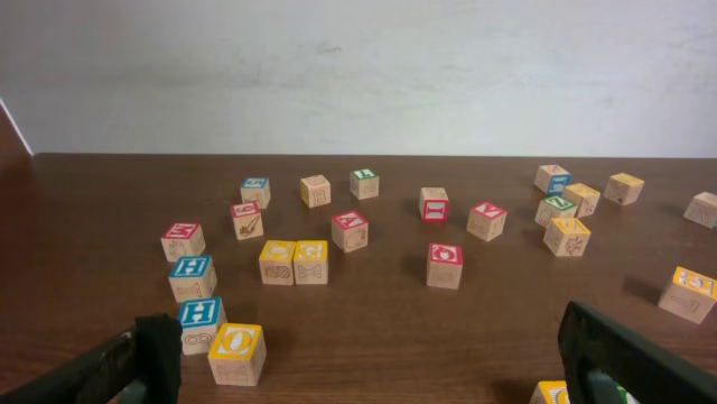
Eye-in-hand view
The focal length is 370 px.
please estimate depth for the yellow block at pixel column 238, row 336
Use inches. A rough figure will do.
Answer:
About 10 inches.
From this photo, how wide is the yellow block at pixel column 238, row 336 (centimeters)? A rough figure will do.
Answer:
About 3 centimeters.
